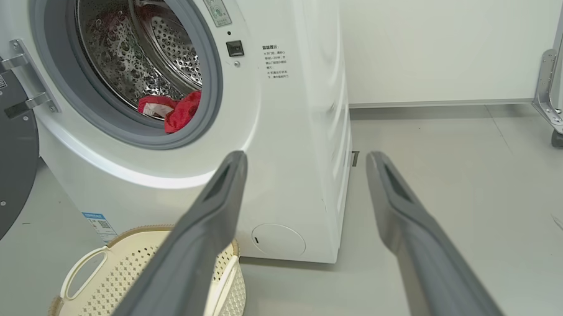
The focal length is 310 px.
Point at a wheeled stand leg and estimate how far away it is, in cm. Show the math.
Pixel: (541, 102)
Endpoints: (541, 61), (560, 147)
Size in the image = √((560 − 541)² + (147 − 61)²) = 88 px
Real size ≈ 25.9 cm
Depth = focal length × real size ÷ size in the image = 310 × 25.9 ÷ 88 = 91.2 cm
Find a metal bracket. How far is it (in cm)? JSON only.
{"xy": [38, 96], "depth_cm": 53.6}
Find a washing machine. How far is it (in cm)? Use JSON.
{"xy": [113, 7], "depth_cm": 64.0}
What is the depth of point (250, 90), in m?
0.451
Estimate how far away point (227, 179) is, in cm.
9.6
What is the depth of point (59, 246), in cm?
84.6
